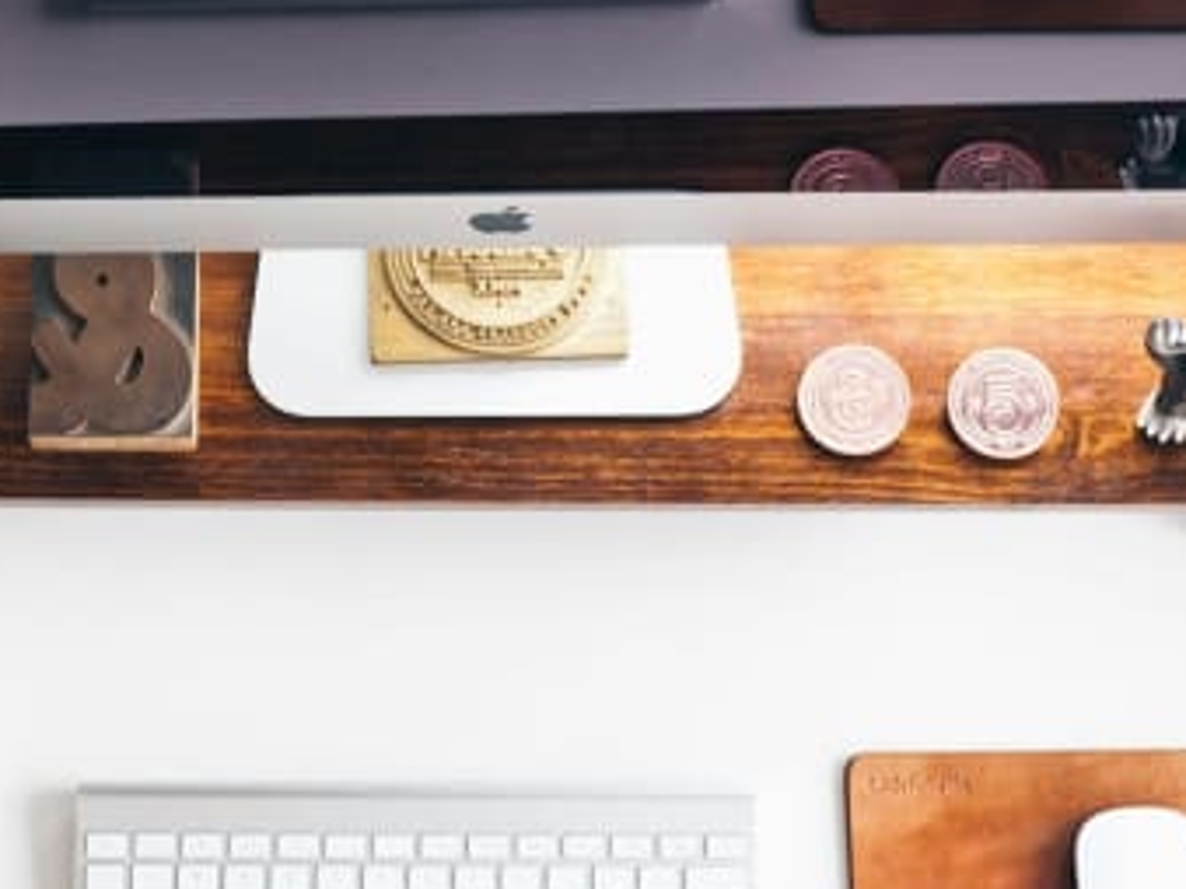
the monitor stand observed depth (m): 1.134
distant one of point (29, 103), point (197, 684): point (197, 684)
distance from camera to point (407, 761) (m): 1.198
